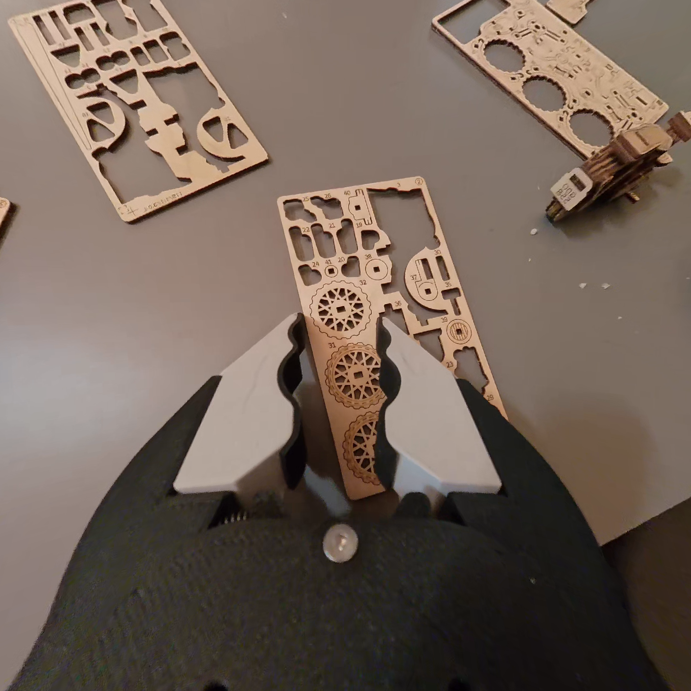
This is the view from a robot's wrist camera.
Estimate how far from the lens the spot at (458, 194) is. 186 mm
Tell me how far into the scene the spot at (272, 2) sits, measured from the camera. 209 mm
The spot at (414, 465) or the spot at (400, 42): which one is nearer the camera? The spot at (414, 465)
